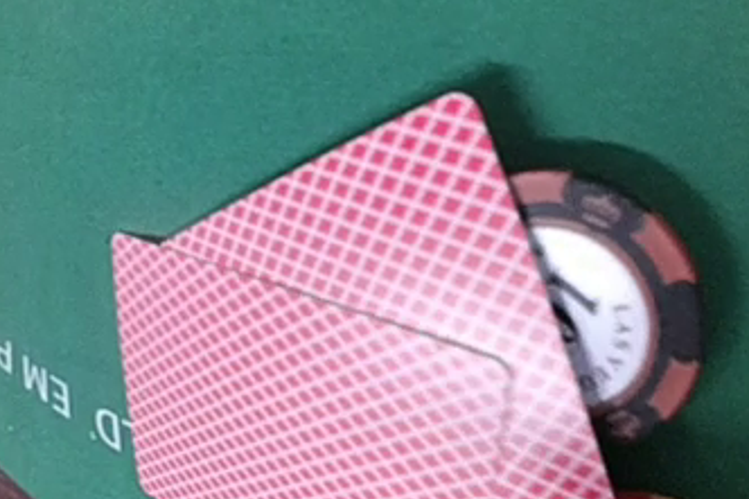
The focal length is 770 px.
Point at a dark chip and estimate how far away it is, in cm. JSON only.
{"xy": [619, 303], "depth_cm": 9.4}
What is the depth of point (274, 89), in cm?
11.3
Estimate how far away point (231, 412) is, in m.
0.140
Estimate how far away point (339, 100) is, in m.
0.109
